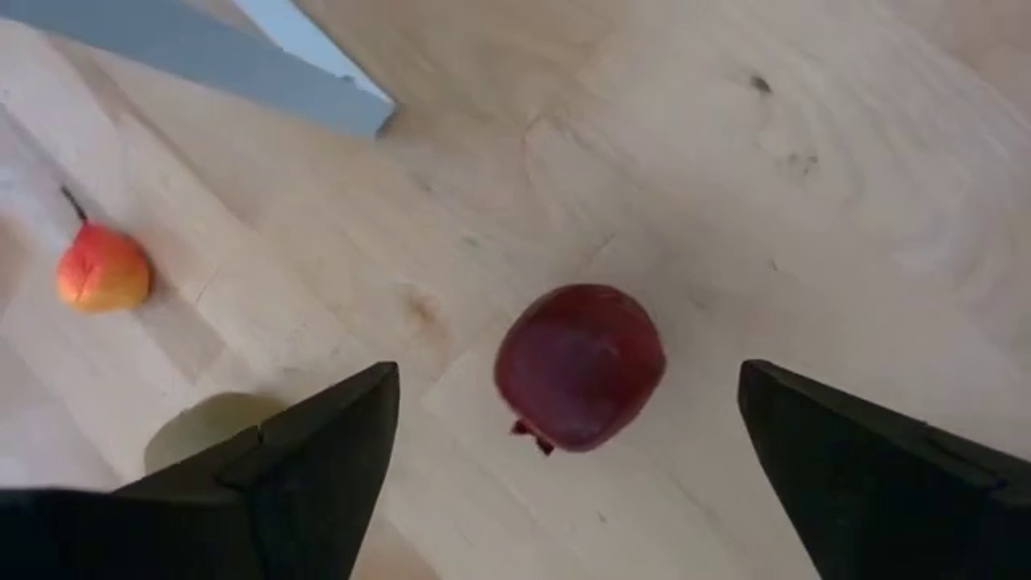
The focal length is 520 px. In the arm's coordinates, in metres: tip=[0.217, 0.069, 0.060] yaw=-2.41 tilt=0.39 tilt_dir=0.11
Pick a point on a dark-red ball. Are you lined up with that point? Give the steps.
Dark-red ball: pixel (582, 363)
Going straight down, the gripper lands at: (592, 353)
Offset right in the picture ≈ -0.003 m
Offset up in the picture ≈ -0.003 m
Picture right, in the arm's axes = (cos(yaw), sin(yaw)) = (cos(-2.41), sin(-2.41)) = (-0.744, -0.668)
Picture up, in the arm's axes = (-sin(yaw), cos(yaw)) = (0.668, -0.744)
Move = offset right × picture right + offset up × picture up = -0.003 × (-0.744, -0.668) + (-0.003) × (0.668, -0.744) = (0.000, 0.004) m
Target = tip + move = (0.217, 0.069) + (0.000, 0.004) = (0.217, 0.073) m
Length of the move = √(0.000² + 0.004²) = 0.004 m
Lined up (within 0.02 m)? 0.004 < 0.02, so yes
